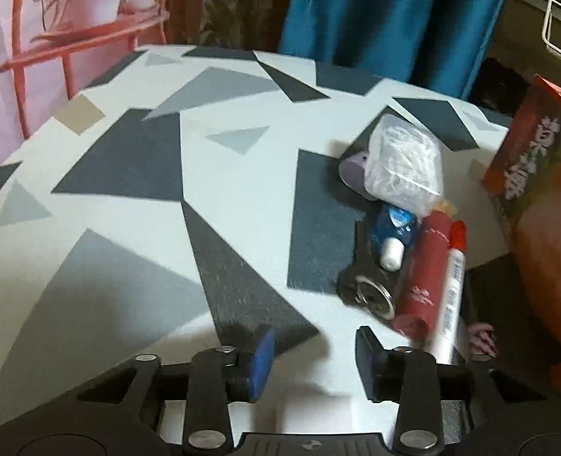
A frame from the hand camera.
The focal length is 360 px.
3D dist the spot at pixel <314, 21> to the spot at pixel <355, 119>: 215mm
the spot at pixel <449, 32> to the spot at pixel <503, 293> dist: 441mm
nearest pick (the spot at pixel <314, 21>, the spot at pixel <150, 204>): the spot at pixel <150, 204>
